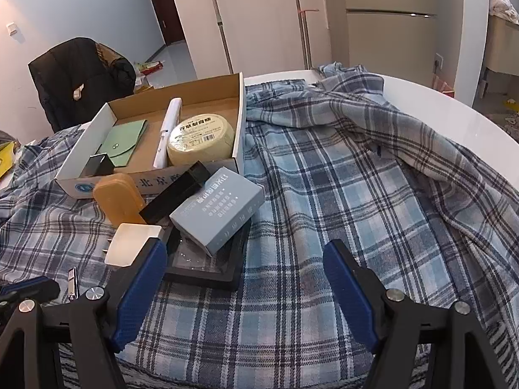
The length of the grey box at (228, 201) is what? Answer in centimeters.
6.3 centimeters.
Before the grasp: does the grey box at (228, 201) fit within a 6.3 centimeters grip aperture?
Yes.
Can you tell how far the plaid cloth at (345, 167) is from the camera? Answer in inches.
9.9 inches.
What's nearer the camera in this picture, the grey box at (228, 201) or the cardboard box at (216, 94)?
The grey box.
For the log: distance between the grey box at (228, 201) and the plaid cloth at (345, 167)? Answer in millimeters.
131 millimeters.
